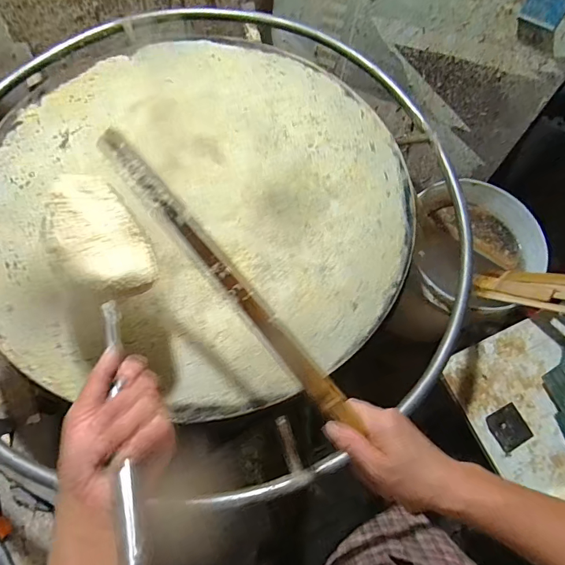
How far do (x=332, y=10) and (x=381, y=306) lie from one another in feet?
2.24

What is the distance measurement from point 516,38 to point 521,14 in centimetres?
3.9

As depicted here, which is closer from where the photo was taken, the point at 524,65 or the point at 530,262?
the point at 524,65

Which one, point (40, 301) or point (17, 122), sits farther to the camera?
point (17, 122)

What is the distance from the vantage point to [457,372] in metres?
0.70

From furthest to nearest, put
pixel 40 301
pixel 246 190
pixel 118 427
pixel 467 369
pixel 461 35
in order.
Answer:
pixel 461 35
pixel 467 369
pixel 246 190
pixel 40 301
pixel 118 427

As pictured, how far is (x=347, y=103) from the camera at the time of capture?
0.70m

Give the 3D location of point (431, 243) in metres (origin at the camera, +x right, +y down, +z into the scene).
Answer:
(0.311, -0.081, 0.859)

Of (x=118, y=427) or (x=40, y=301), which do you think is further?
(x=40, y=301)

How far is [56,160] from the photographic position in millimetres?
614

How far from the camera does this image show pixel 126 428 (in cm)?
29.3

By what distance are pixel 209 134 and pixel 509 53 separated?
586 millimetres

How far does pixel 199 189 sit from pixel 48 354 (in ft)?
0.97

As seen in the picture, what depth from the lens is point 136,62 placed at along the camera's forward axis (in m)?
0.69

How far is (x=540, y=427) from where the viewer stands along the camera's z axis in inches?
26.45

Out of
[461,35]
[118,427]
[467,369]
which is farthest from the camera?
[461,35]

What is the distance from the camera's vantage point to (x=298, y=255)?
22.52 inches

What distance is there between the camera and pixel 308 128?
0.67 m

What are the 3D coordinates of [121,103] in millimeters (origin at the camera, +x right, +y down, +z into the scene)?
(-258, -286, 658)

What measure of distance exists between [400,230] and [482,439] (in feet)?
1.20

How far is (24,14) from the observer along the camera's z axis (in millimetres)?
787

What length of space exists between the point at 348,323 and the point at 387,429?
180 mm

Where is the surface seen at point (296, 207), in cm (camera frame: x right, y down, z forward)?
(2.1, -10.9, 60.0)
